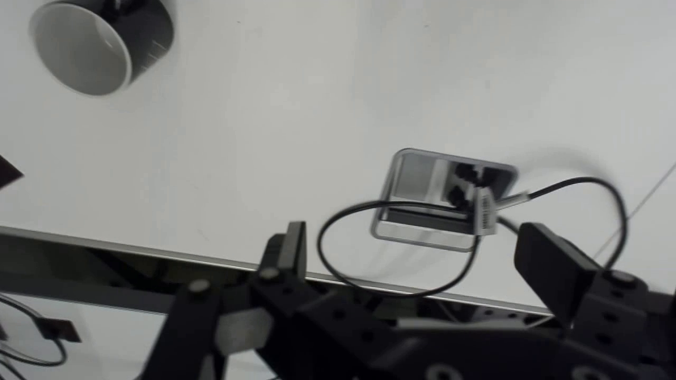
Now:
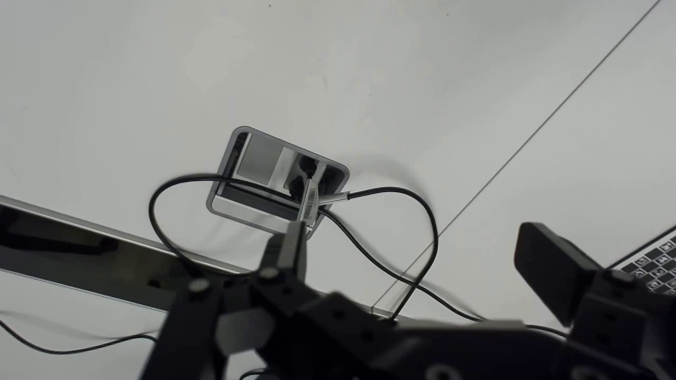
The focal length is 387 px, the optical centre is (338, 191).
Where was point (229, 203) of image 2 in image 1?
[393, 226]
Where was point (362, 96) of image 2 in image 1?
[527, 90]
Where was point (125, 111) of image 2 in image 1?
[291, 159]
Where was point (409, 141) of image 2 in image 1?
[585, 125]
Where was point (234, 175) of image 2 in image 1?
[391, 197]
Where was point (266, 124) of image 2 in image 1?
[425, 142]
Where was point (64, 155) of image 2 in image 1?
[242, 210]
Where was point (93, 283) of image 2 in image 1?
hidden
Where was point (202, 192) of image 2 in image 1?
[366, 220]
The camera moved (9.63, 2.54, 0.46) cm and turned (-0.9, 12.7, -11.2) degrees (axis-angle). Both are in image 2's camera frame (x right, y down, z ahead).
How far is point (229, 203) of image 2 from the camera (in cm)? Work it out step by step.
In image 1: (393, 226)
Lens distortion: small
With the camera's turn undone = (393, 226) rotated by (0.9, -12.7, 11.2) degrees = (300, 221)
Shift in x = 300 − 229 = 71 px
Pixels from centre = 300 − 338 = -38 px
Depth = (focal length × move right − pixels from centre × move ahead) / shift = (387 × 9.63 − (-38) × 0.46) / 71 = (3726.81 − (-17.48)) / 71 = 3744.29 / 71 = 52.7 cm
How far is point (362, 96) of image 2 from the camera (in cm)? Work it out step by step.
In image 1: (527, 90)
Lens distortion: small
With the camera's turn undone = (527, 90) rotated by (0.9, -12.7, 11.2) degrees = (445, 120)
Shift in x = 445 − 362 = 83 px
Pixels from centre = 445 − 338 = 107 px
Depth = (focal length × move right − pixels from centre × move ahead) / shift = (387 × 9.63 − 107 × 0.46) / 83 = (3726.81 − 49.22) / 83 = 3677.59 / 83 = 44.3 cm
